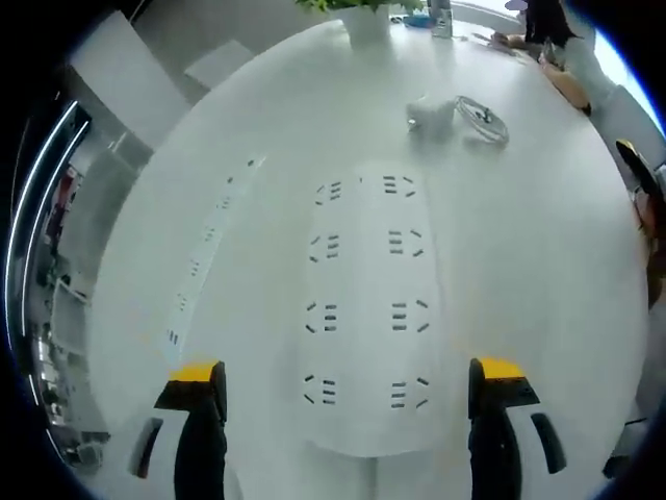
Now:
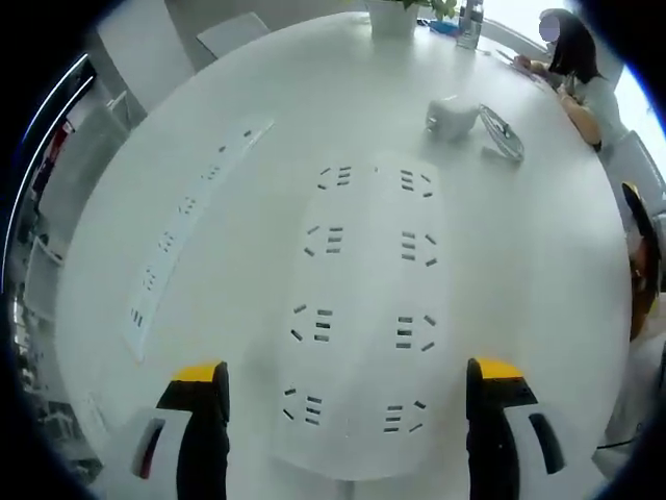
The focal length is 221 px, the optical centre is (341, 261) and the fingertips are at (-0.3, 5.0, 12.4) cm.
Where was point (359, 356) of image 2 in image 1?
[361, 339]
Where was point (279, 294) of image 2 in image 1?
[293, 299]
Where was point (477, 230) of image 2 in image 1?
[467, 217]
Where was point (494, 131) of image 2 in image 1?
[473, 119]
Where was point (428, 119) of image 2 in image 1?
[408, 121]
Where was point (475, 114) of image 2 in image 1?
[451, 107]
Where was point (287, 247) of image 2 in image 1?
[296, 258]
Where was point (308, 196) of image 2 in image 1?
[308, 212]
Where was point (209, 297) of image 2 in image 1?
[235, 309]
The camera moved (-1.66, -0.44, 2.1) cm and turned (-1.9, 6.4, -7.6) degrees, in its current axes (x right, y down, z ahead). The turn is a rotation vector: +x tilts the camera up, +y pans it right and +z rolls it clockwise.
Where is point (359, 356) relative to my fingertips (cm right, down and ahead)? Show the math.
In image 1: (361, 339)
Lens distortion: small
With the camera's turn undone = (361, 339) rotated by (1.9, -6.4, 7.6) degrees = (326, 331)
Parallax in x = 326 - 359 = -33 px
Pixels from centre = 326 - 341 = -15 px
Depth = (focal length * move right - pixels from centre * move ahead) / parallax = (221 * (-1.66) - (-15) * 2.1) / (-33) = (-366.86 - (-31.5)) / (-33) = -335.36 / (-33) = 10.2 cm
Right of the camera ~ 0.9 cm
Down from the camera ~ 4.7 cm
Offset = (right, down, depth) - fingertips = (0.9, 4.7, 10.2) - (-0.3, 5.0, 12.4) = (1.2, -0.3, -2.2) cm
Would closing now pinch that exact spot? yes
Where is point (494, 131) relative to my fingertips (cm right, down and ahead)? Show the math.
In image 1: (473, 119)
Lens distortion: too large to triangulate
Depth by eye ~ 15.9 cm
Right of the camera ~ 16.0 cm
Down from the camera ~ -13.5 cm
Offset = (right, down, depth) - fingertips = (16.0, -13.5, 15.9) - (-0.3, 5.0, 12.4) = (16.3, -18.5, 3.5) cm
Would closing now pinch that exact spot? no
